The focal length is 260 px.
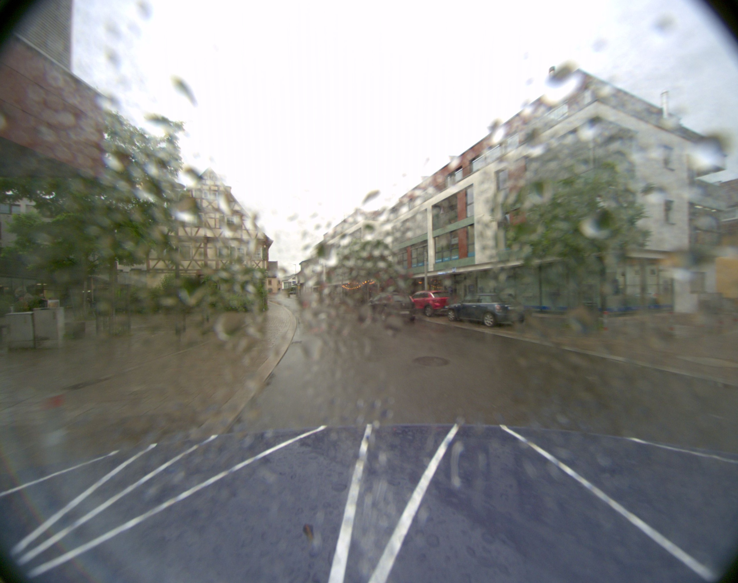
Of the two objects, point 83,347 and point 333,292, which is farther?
point 333,292

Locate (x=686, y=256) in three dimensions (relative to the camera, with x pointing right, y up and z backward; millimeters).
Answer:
(18616, 2258, -15260)

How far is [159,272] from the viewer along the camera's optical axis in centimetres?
2322

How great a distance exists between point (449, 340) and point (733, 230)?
31.0 metres

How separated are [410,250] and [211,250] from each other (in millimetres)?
19309

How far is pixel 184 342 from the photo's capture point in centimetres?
865

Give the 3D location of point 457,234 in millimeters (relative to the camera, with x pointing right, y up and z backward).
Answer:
(6928, 4719, -20619)

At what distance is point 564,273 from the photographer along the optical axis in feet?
48.6

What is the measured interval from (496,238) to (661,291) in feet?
30.4

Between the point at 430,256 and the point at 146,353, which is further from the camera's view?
the point at 430,256

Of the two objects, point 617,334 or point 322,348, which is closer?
point 322,348

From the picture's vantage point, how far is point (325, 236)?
49202 millimetres

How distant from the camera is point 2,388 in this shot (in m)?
4.61

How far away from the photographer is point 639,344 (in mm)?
7878

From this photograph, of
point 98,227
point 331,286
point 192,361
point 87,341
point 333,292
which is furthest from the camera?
point 331,286

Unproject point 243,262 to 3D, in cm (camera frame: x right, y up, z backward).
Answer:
(-1249, 316, -2541)

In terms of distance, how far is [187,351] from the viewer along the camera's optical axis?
7.48 meters

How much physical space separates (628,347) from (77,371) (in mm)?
13847

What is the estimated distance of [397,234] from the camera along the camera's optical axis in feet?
100

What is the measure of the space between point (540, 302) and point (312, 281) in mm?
36014

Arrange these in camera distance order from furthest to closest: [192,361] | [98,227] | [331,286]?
[331,286] → [98,227] → [192,361]

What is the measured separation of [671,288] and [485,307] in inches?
532

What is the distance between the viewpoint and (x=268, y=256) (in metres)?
26.2
